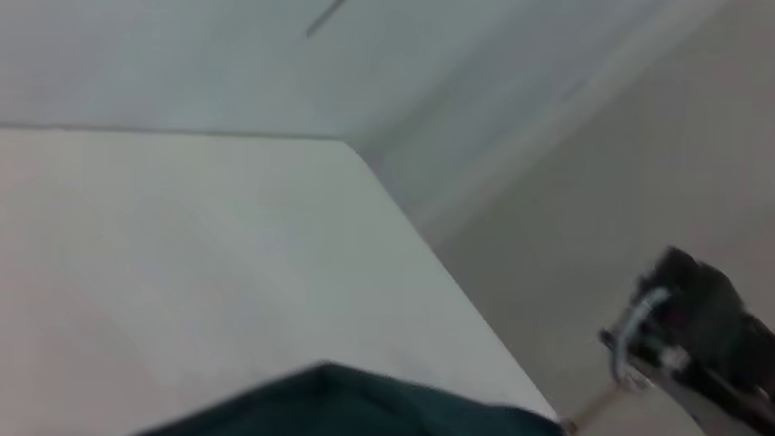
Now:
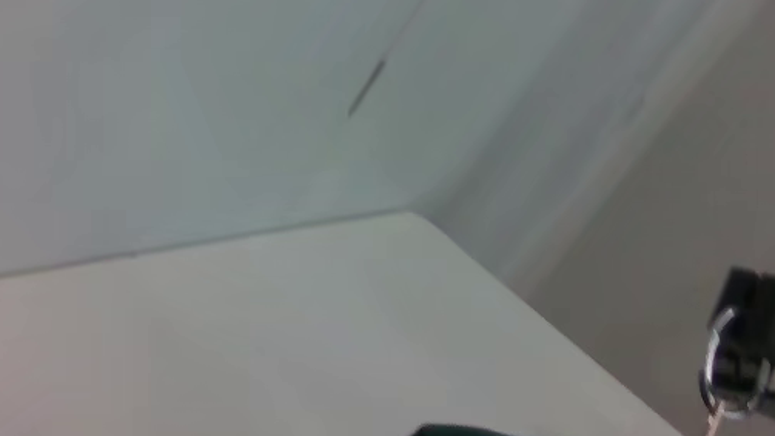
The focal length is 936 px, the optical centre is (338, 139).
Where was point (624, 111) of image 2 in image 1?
[564, 89]
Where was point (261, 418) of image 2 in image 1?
[161, 305]
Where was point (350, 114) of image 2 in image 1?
[305, 37]
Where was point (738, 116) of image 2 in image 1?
[668, 116]
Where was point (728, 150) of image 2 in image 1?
[651, 146]
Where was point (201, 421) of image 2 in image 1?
[104, 297]
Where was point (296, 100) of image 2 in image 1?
[256, 13]
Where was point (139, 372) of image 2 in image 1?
[54, 239]
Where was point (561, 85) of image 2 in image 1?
[511, 52]
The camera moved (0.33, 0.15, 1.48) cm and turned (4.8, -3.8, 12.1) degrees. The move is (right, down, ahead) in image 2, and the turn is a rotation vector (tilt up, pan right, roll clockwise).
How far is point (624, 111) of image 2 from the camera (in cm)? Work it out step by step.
Match in image 1: (564, 89)
Lens distortion: small
Corrected for the turn = (564, 89) rotated by (-4.8, 3.8, -12.1) degrees = (622, 113)
Shift in x = 622 − 624 = -2 px, too small to triangulate
Depth ≈ 122.9 cm
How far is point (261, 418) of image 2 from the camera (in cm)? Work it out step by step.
Match in image 1: (161, 305)
Lens distortion: small
Corrected for the turn = (161, 305) rotated by (-4.8, 3.8, -12.1) degrees = (269, 412)
Shift in x = 269 − 261 = 8 px, too small to triangulate
Depth ≈ 47.0 cm
